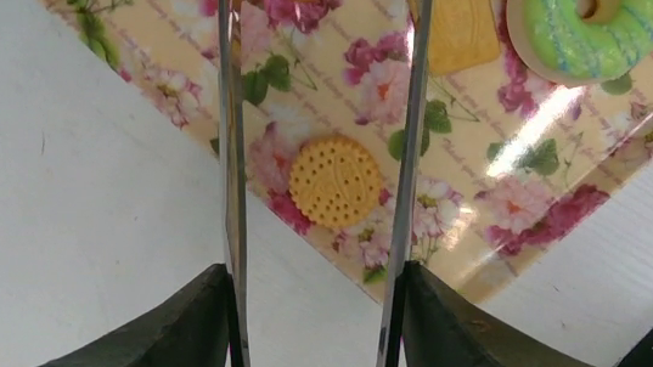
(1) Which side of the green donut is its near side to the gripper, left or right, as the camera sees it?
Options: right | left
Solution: left
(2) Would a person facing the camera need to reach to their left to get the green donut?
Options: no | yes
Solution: yes
